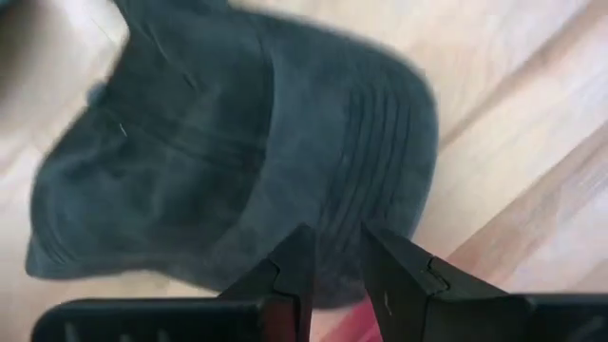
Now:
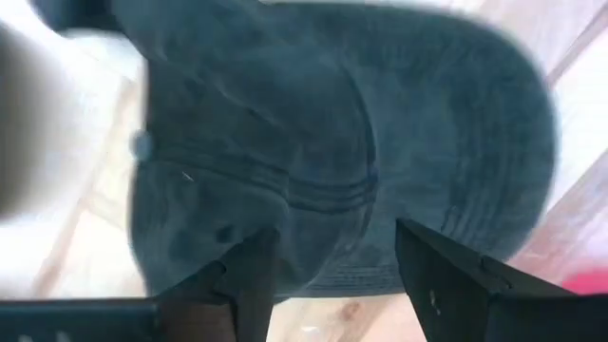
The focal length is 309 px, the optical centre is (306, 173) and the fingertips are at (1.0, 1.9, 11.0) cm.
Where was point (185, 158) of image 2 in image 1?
[127, 113]
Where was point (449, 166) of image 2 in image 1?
[332, 160]
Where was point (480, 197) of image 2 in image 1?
[355, 196]
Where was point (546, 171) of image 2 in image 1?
[422, 188]
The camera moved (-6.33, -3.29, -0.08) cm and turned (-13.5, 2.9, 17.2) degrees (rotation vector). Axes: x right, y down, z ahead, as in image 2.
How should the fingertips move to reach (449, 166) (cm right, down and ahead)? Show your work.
Same point in image 1: (332, 160)
Lens distortion: small
Without the rotation = (332, 160) rotated by (13.5, -2.9, -17.2) degrees = (301, 81)
Disparity in x = 301 - 449 = -148 px
Pixels from centre = 301 - 306 = -5 px
Depth = (focal length × move right - pixels from centre × move ahead) / disparity = (309 × (-6.33) - (-5) × (-0.08)) / (-148) = (-1955.97 - 0.4) / (-148) = -1956.37 / (-148) = 13.2 cm
Right of the camera = (x - centre x) × depth / focal length = (449 - 306) × 13.2 / 309 = 6.1 cm
Down from the camera = (y - centre y) × depth / focal length = (166 - 173) × 13.2 / 309 = -0.3 cm
From the fingertips = (right, down, depth) - fingertips = (6.1, -0.3, 13.2) - (1.0, 1.9, 11.0) = (5.1, -2.2, 2.2) cm
Is that point where the fingertips would close? no
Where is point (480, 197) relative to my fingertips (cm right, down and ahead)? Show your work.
Same point in image 1: (355, 196)
Lens distortion: small
Without the rotation = (355, 196) rotated by (13.5, -2.9, -17.2) degrees = (334, 110)
Disparity in x = 334 - 480 = -146 px
Pixels from centre = 334 - 306 = 28 px
Depth = (focal length × move right - pixels from centre × move ahead) / disparity = (309 × (-6.33) - 28 × (-0.08)) / (-146) = (-1955.97 - (-2.24)) / (-146) = -1953.73 / (-146) = 13.4 cm
Right of the camera = (x - centre x) × depth / focal length = (480 - 306) × 13.4 / 309 = 7.5 cm
Down from the camera = (y - centre y) × depth / focal length = (197 - 173) × 13.4 / 309 = 1.0 cm
From the fingertips = (right, down, depth) - fingertips = (7.5, 1.0, 13.4) - (1.0, 1.9, 11.0) = (6.5, -0.9, 2.4) cm
Is that point where the fingertips would close? no
